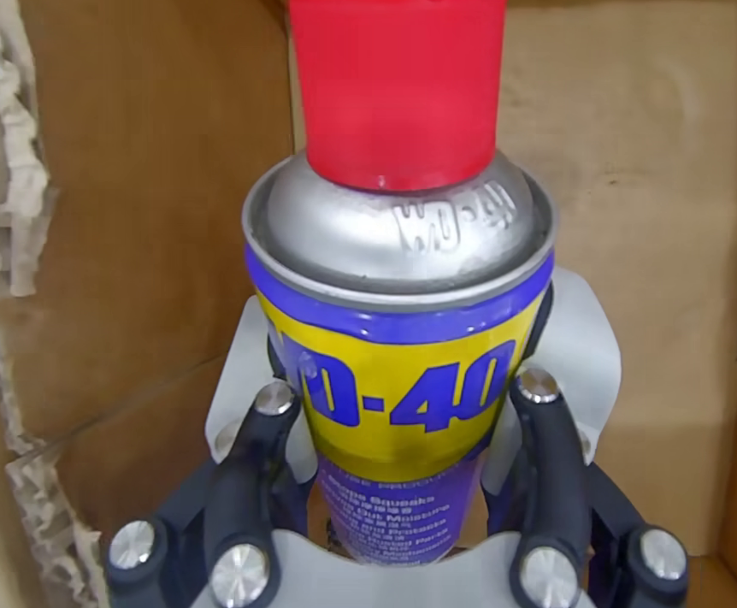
Distance from the spray can at (395, 272) to the spot at pixel (654, 263)? Reply in plain English. Measured point to point, the spot at pixel (654, 263) and the spray can at (395, 272) are 173 mm apart.
Distance from the spot at pixel (260, 55) to the spot at pixel (595, 262)? Reply in plain English. Measured point to point, the spot at pixel (595, 262) and the spot at pixel (260, 55) are 173 mm apart.
Distance from the spot at pixel (60, 93) to the spot at pixel (334, 338)? Reply in plain English. Measured point to point, the spot at pixel (334, 338) and the spot at pixel (60, 93) are 74 mm apart.
